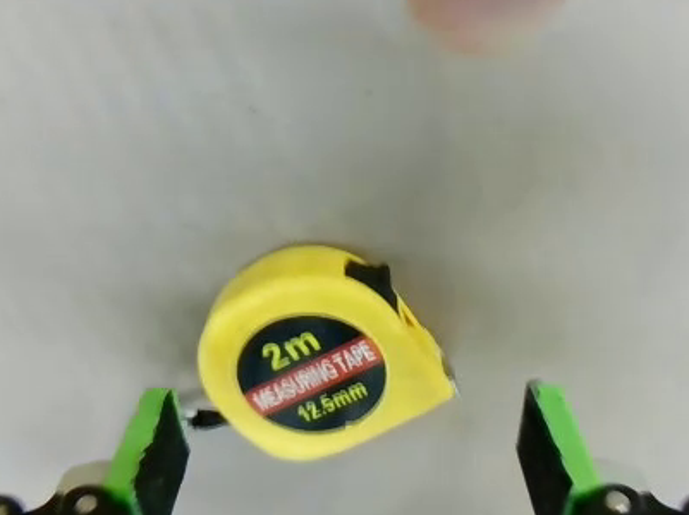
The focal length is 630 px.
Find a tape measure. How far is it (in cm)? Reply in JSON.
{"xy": [317, 359], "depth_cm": 15.6}
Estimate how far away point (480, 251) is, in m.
0.17
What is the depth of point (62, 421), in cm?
19.8
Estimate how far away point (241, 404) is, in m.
0.16
